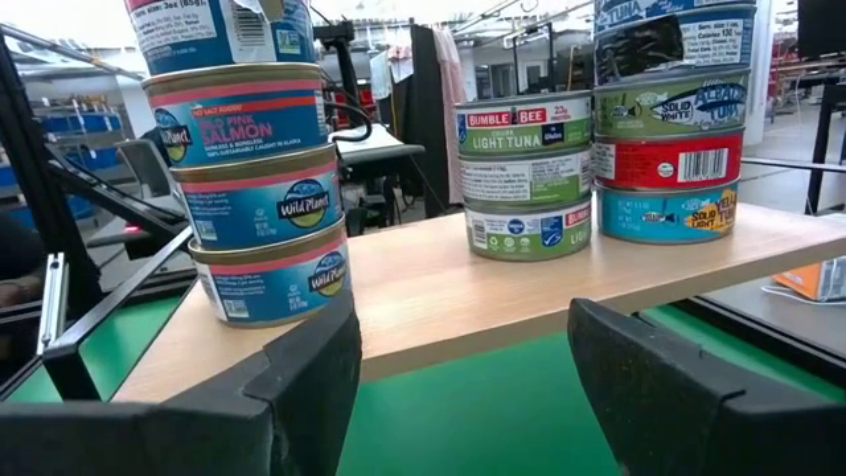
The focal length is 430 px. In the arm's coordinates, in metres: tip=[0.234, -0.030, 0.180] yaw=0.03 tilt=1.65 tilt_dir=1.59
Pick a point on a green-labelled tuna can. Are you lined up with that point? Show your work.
Green-labelled tuna can: at (512, 233)
Going straight down, the gripper lands at: (484, 467)
Offset right in the image ≈ 0.039 m
Offset up in the image ≈ 0.151 m
Image right, in the arm's axes = (cos(yaw), sin(yaw)) = (cos(0.03), sin(0.03)) = (1.000, 0.030)
Image up, in the arm's axes = (-sin(yaw), cos(yaw)) = (-0.030, 1.000)
Move = offset right × image right + offset up × image up = 0.039 × (1.000, 0.030) + 0.151 × (-0.030, 1.000) = (0.034, 0.152) m
Goal = tip + move = (0.234, -0.030) + (0.034, 0.152) = (0.268, 0.122) m
Length of the move = √(0.034² + 0.152²) = 0.156 m
Lined up (within 0.02 m)? 0.156 ≥ 0.02, so no
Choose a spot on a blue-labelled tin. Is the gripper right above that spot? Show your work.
Blue-labelled tin: at (266, 200)
Going straight down, the gripper lands at: (484, 467)
Offset right in the image ≈ -0.085 m
Offset up in the image ≈ 0.101 m
Image right, in the arm's axes = (cos(yaw), sin(yaw)) = (cos(0.03), sin(0.03)) = (1.000, 0.030)
Image up, in the arm's axes = (-sin(yaw), cos(yaw)) = (-0.030, 1.000)
Move = offset right × image right + offset up × image up = -0.085 × (1.000, 0.030) + 0.101 × (-0.030, 1.000) = (-0.088, 0.098) m
Goal = tip + move = (0.234, -0.030) + (-0.088, 0.098) = (0.146, 0.068) m
Length of the move = √((-0.088)² + 0.098²) = 0.132 m
Lined up (within 0.02 m)? 0.132 ≥ 0.02, so no
